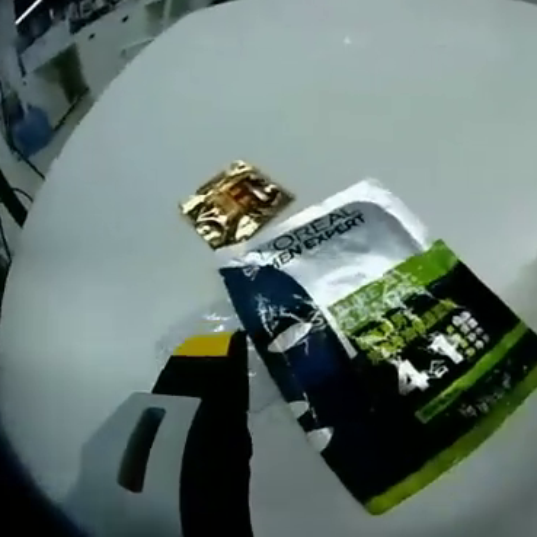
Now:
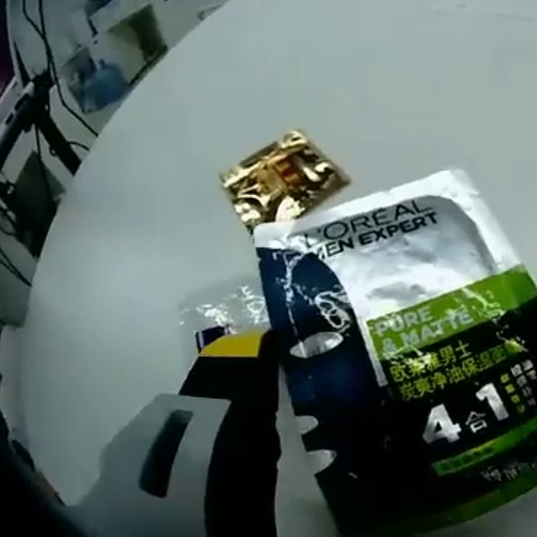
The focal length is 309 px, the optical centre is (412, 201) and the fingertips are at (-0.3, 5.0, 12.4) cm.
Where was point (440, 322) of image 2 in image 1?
[386, 295]
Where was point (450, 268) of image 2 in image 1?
[384, 254]
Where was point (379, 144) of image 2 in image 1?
[313, 164]
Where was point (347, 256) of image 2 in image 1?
[298, 261]
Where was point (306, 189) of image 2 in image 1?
[258, 208]
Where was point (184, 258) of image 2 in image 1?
[154, 285]
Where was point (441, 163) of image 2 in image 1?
[363, 174]
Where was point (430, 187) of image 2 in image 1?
[353, 195]
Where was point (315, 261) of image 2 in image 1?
[271, 270]
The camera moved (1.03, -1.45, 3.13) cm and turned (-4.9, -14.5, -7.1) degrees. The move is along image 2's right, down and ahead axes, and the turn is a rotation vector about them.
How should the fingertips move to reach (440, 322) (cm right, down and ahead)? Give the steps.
Same point in image 1: (386, 295)
Lens distortion: small
Corrected for the turn = (386, 295) rotated by (4.9, 14.5, 7.1) degrees = (455, 268)
Disparity in y = 268 - 322 = -54 px
Pixels from centre = 268 - 201 = 67 px
Depth = (focal length · move down - pixels from centre · move ahead) / disparity = (309 · (-1.45) - 67 · 3.13) / (-54) = (-448.05 - 209.71) / (-54) = -657.76 / (-54) = 12.2 cm
Right of the camera ≈ 1.2 cm
Down from the camera ≈ 5.1 cm
Offset = (right, down, depth) - fingertips = (1.2, 5.1, 12.2) - (-0.3, 5.0, 12.4) = (1.5, 0.1, -0.2) cm
Between the fingers? yes
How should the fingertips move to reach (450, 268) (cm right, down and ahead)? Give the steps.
Same point in image 1: (384, 254)
Lens distortion: small
Corrected for the turn = (384, 254) rotated by (4.9, 14.5, 7.1) degrees = (458, 228)
Disparity in y = 228 - 268 = -40 px
Pixels from centre = 228 - 201 = 27 px
Depth = (focal length · move down - pixels from centre · move ahead) / disparity = (309 · (-1.45) - 27 · 3.13) / (-40) = (-448.05 - 84.51) / (-40) = -532.56 / (-40) = 13.3 cm
Right of the camera = (x - centre x) · depth / focal length = (450 - 412) · 13.3 / 309 = 1.6 cm
Down from the camera = (y - centre y) · depth / focal length = (268 - 201) · 13.3 / 309 = 2.9 cm
Offset = (right, down, depth) - fingertips = (1.6, 2.9, 13.3) - (-0.3, 5.0, 12.4) = (1.9, -2.1, 0.9) cm
Between the fingers? no
